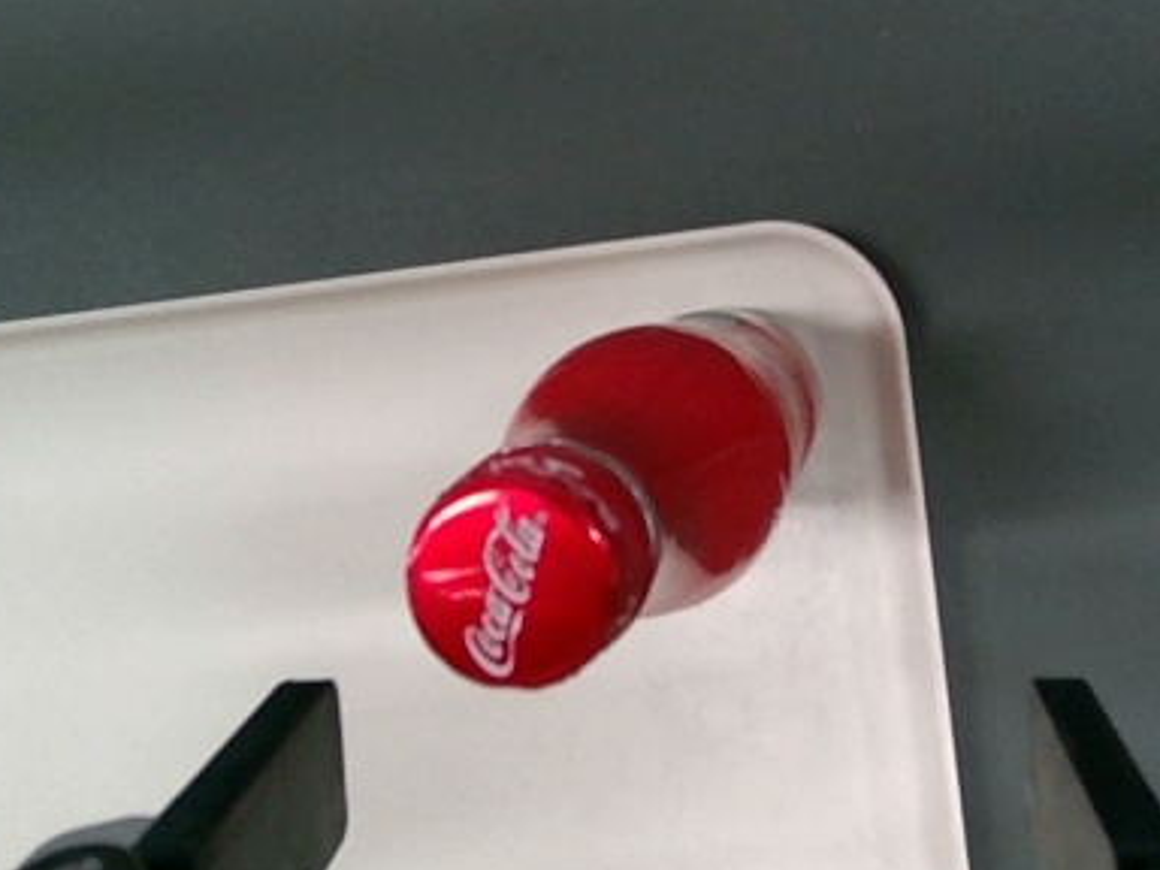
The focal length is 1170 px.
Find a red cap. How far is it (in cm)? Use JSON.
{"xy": [533, 560], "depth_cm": 14.3}
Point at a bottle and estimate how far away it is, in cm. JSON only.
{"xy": [632, 484], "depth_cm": 15.7}
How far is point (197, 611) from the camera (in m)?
0.328
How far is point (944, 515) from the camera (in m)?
0.312
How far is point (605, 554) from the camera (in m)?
0.144
